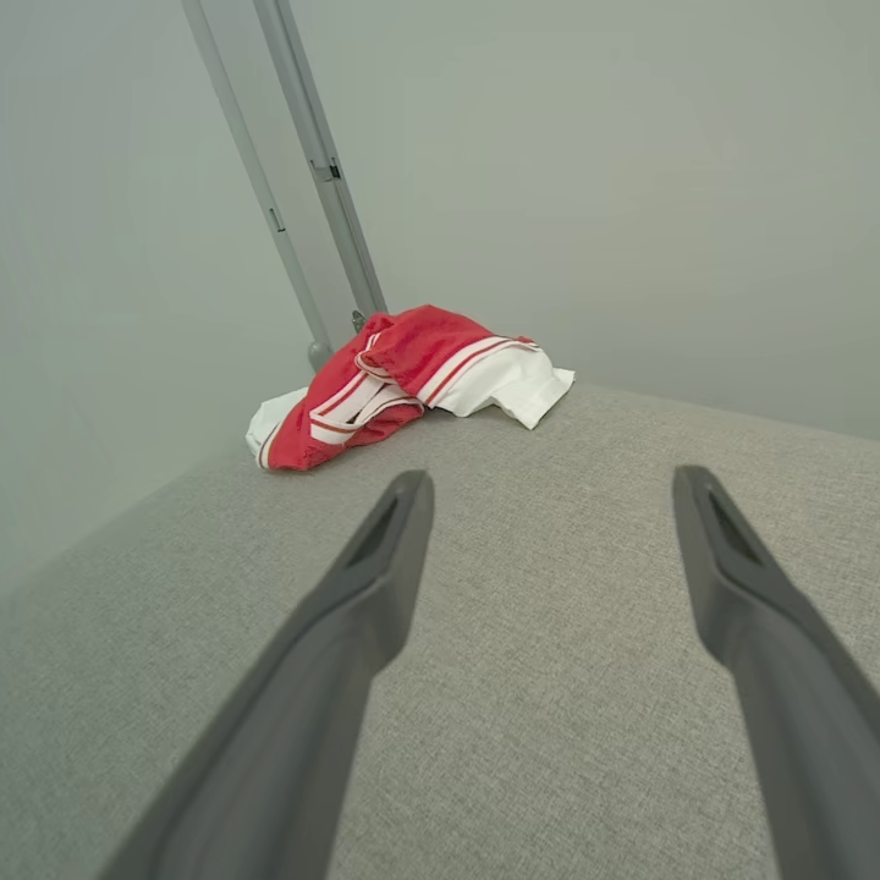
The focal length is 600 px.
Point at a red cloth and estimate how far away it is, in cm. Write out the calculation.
Position in the image: (414, 350)
Edges: (263, 454), (467, 318)
Span in the image = √((467 − 263)² + (454 − 318)²) = 245 px
Physical span ≈ 19.4 cm
Distance = focal length × physical span / span in the image = 600 × 19.4 / 245 = 47.5 cm
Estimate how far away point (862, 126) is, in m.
0.51
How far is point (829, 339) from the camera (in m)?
0.61
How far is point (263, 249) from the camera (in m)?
0.84
